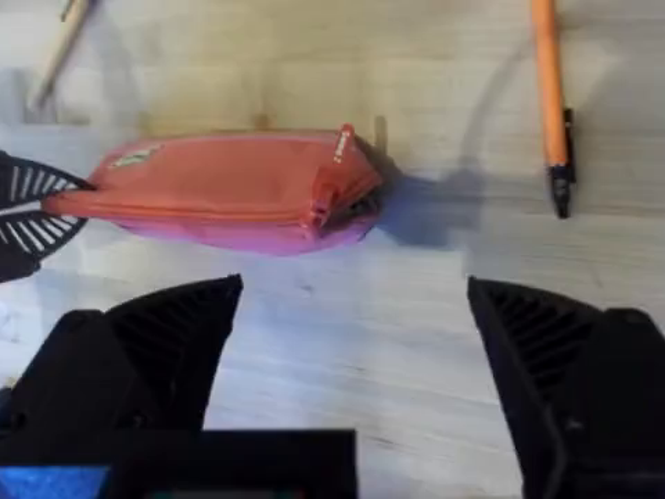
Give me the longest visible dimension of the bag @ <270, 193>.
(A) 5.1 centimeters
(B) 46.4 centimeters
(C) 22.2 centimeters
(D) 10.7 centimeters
C
